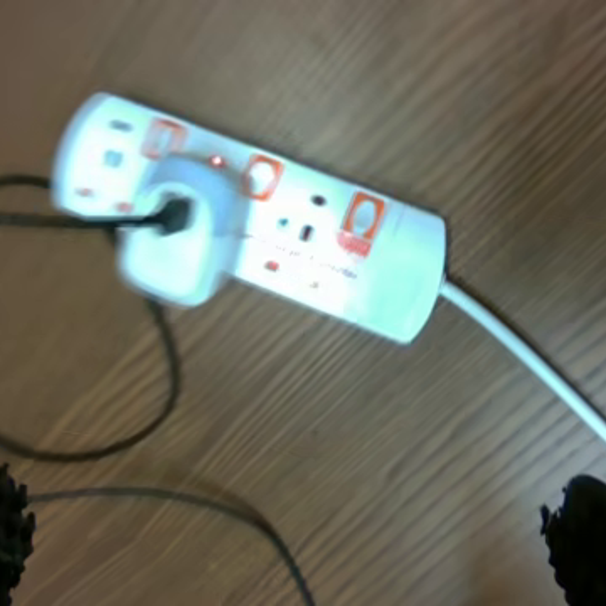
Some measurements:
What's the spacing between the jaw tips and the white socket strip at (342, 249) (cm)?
18.5 cm

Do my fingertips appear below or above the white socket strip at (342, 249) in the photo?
below

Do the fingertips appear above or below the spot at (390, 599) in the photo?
above

